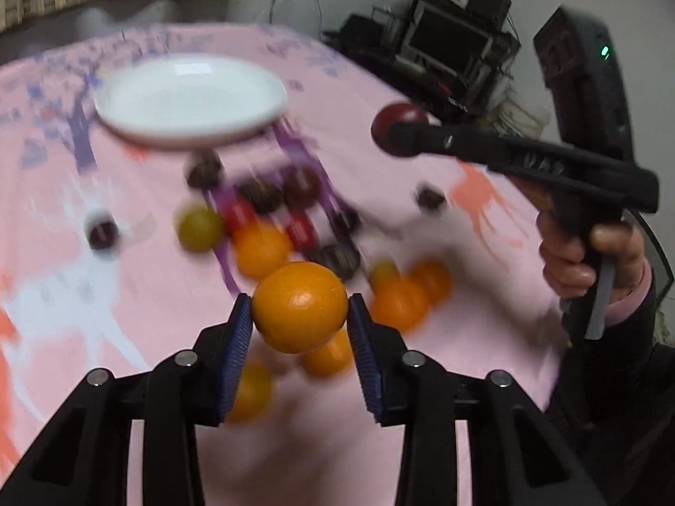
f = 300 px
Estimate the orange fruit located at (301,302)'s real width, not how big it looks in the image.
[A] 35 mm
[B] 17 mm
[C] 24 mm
A
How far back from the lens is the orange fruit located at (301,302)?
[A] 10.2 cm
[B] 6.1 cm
A
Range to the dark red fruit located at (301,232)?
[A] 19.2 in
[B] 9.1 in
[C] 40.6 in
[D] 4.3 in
B
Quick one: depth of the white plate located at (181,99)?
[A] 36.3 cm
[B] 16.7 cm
A
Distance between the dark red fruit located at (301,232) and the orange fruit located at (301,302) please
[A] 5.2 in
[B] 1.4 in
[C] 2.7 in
A
